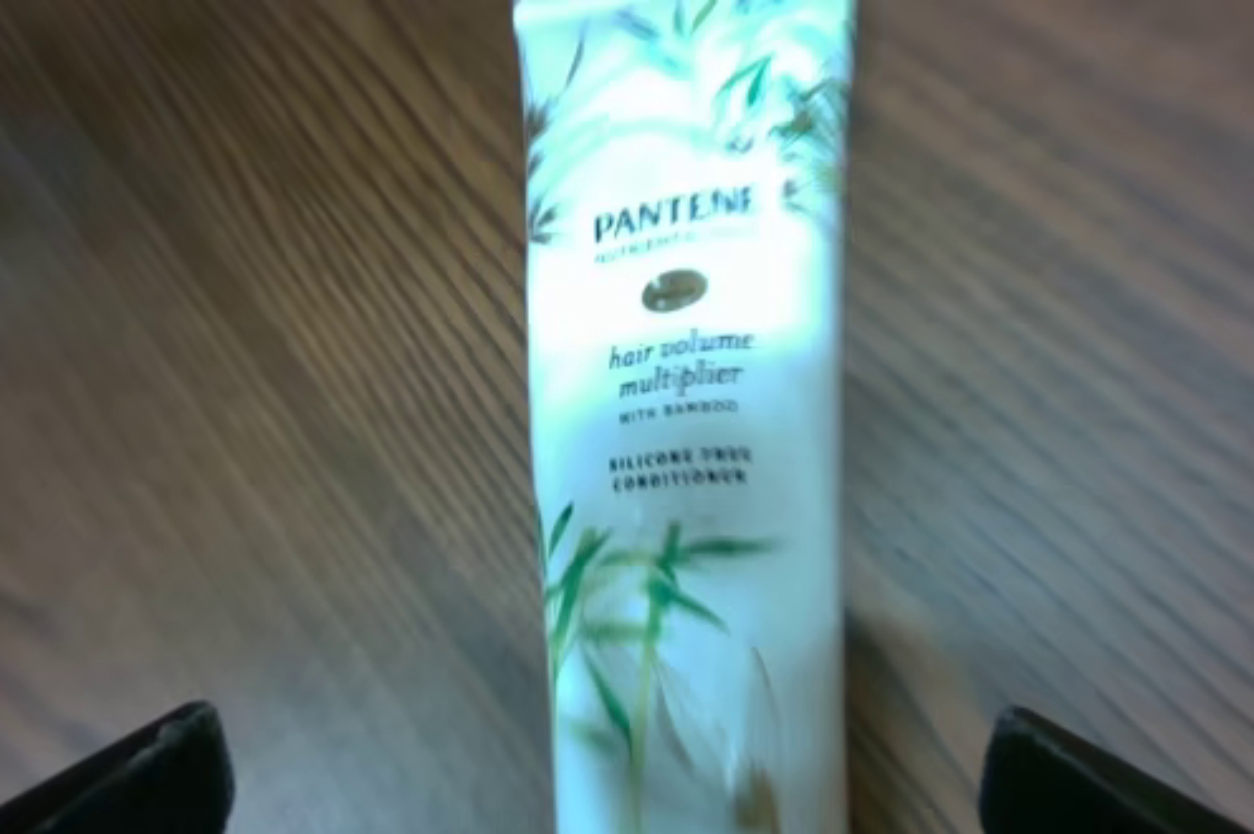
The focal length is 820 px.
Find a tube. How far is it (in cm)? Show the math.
Location: (686, 89)
Endpoints: (534, 454), (838, 454)
Apparent size = 838 - 534 = 304 px
Real size ≈ 5.6 cm
Distance from the camera = focal length * real size / apparent size = 820 * 5.6 / 304 = 15.1 cm
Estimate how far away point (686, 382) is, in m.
0.143
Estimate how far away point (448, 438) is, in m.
0.188
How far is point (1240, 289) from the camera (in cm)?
15.9
